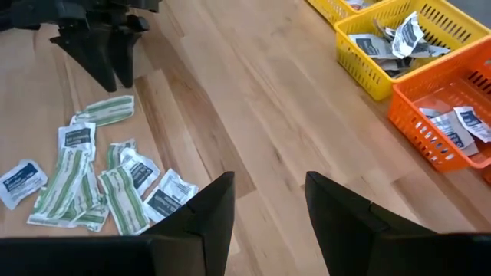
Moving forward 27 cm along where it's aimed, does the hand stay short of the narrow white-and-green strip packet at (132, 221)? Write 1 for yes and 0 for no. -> 0
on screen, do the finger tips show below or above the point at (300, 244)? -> In the frame, the finger tips are above the point at (300, 244).
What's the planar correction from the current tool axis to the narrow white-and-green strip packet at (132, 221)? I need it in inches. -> The in-plane displacement from the gripper axis to the narrow white-and-green strip packet at (132, 221) amounts to 5.4 in left and 4.9 in down.
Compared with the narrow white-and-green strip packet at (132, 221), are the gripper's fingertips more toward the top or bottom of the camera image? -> The gripper's fingertips are closer to the top edge than the narrow white-and-green strip packet at (132, 221).
